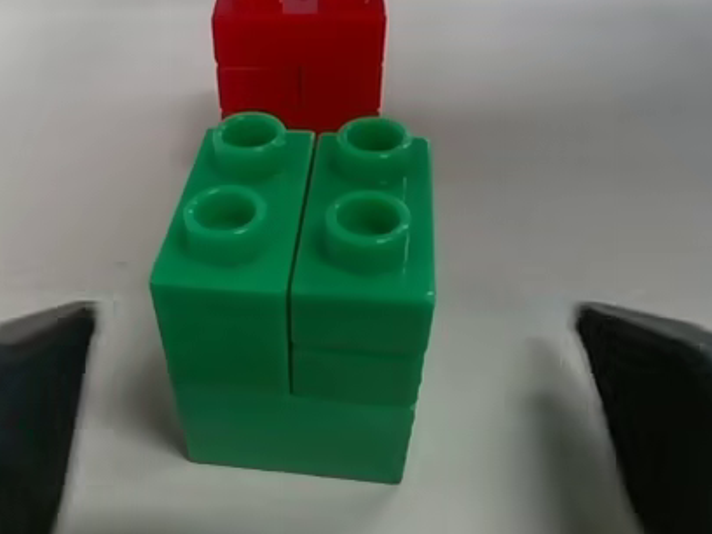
<question>Guess how far point x=456, y=372 is from the lens.</question>
<answer>10.7 centimeters</answer>
<question>Guess how far point x=239, y=74 is from the lens.</question>
<answer>12.9 centimeters</answer>
<question>Guess how far point x=533, y=487 is from the lens.</question>
<answer>9.3 centimeters</answer>
<question>Guess how far point x=154, y=438 is from the lens.</question>
<answer>9.5 centimeters</answer>
<question>Guess how far point x=332, y=466 is from the lens.</question>
<answer>9.2 centimeters</answer>
<question>Guess how far point x=257, y=117 is from the lens.</question>
<answer>9.2 centimeters</answer>
